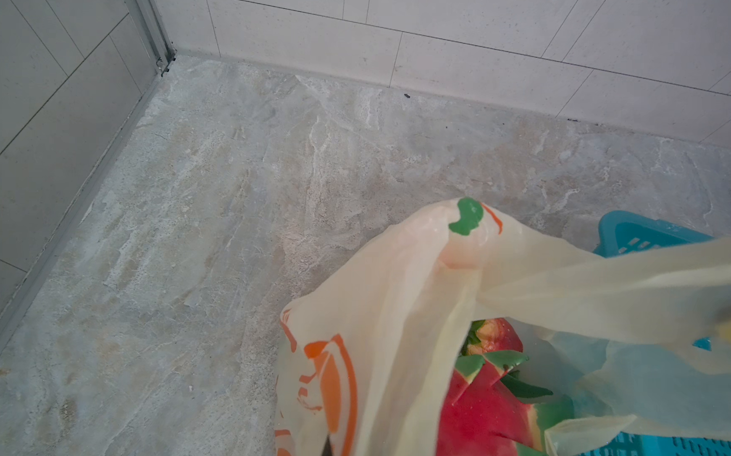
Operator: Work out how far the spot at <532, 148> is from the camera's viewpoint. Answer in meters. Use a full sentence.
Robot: The z-distance from the camera to the spot at <532, 148> is 0.460 m.
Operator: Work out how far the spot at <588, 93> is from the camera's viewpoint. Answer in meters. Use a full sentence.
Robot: The z-distance from the camera to the spot at <588, 93> is 0.515 m.
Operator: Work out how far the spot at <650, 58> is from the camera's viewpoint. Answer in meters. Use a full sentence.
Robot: The z-distance from the camera to the spot at <650, 58> is 0.467 m.
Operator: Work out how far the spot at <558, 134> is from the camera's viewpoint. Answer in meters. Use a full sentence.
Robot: The z-distance from the camera to the spot at <558, 134> is 0.488 m.
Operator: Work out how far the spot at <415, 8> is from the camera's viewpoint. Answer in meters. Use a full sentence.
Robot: The z-distance from the camera to the spot at <415, 8> is 0.430 m.
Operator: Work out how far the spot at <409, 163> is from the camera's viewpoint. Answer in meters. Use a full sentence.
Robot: The z-distance from the camera to the spot at <409, 163> is 0.402 m.
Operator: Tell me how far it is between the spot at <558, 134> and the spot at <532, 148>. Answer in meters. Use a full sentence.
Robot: In the real scene, the spot at <558, 134> and the spot at <532, 148> are separated by 0.070 m, point to point.
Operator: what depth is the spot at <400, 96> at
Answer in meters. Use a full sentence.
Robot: The spot at <400, 96> appears at a camera distance of 0.476 m.
